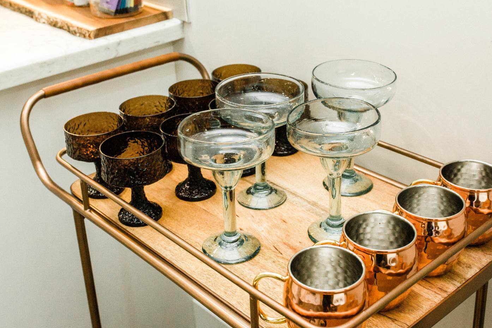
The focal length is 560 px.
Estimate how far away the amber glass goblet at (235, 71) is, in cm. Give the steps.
Edges: (211, 78), (258, 67)
Actual span ≈ 9.7 cm
Span in pixels = √((258 − 211)² + (78 − 67)²) = 48 px
Distance = focal length × actual span / span in pixels = 560 × 9.7 / 48 = 113.2 cm
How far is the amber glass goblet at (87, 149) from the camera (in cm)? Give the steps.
Edges: (93, 112), (93, 198)
Actual span ≈ 15.5 cm
Span in pixels = 198 − 112 = 86 px
Distance = focal length × actual span / span in pixels = 560 × 15.5 / 86 = 100.9 cm
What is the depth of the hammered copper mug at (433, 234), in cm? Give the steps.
Edges: (429, 184), (429, 276)
Actual span ≈ 12.3 cm
Span in pixels = 276 − 184 = 92 px
Distance = focal length × actual span / span in pixels = 560 × 12.3 / 92 = 74.9 cm
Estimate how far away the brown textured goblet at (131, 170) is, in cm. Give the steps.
Edges: (134, 130), (134, 226)
Actual span ≈ 15.6 cm
Span in pixels = 226 − 130 = 96 px
Distance = focal length × actual span / span in pixels = 560 × 15.6 / 96 = 91.0 cm
